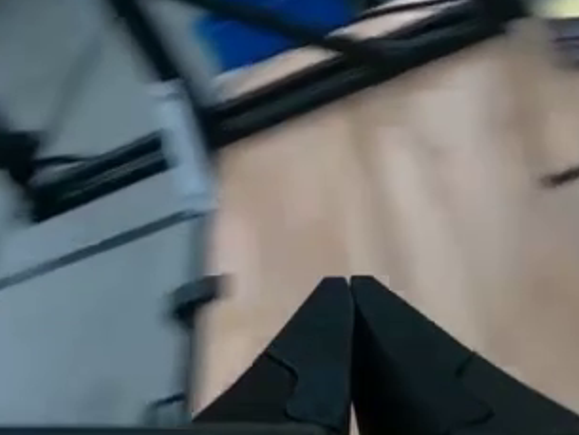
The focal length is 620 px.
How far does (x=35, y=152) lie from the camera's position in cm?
76.7

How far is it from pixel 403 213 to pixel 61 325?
5.699 feet

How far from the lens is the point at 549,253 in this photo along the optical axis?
44.4 centimetres

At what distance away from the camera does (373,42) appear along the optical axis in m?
0.689

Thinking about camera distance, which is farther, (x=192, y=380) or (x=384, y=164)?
(x=384, y=164)

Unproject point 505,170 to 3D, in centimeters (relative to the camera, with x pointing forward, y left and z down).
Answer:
(52.0, -18.3, -4.1)

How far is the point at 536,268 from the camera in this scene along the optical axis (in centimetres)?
44.0

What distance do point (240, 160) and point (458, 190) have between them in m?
0.275

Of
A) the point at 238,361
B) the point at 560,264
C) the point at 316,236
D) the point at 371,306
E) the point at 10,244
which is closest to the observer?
the point at 371,306

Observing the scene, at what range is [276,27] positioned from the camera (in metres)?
0.650

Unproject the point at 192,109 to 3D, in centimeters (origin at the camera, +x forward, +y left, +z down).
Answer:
(70.7, 11.2, -12.5)

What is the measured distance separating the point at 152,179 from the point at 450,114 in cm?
36.7

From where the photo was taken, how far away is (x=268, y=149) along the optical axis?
2.301 feet

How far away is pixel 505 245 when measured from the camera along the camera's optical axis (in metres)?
0.464

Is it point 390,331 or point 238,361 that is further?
point 238,361

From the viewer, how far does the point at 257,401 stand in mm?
63

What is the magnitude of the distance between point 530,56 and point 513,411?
62.8 centimetres

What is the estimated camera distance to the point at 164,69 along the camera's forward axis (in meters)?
0.667

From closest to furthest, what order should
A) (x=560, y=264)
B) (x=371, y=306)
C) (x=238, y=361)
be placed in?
(x=371, y=306), (x=560, y=264), (x=238, y=361)

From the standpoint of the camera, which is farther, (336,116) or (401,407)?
(336,116)

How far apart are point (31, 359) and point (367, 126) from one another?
1.665 metres

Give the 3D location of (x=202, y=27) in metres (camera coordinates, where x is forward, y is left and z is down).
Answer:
(2.373, 0.340, -0.741)

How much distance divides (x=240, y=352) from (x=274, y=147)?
27.3 centimetres
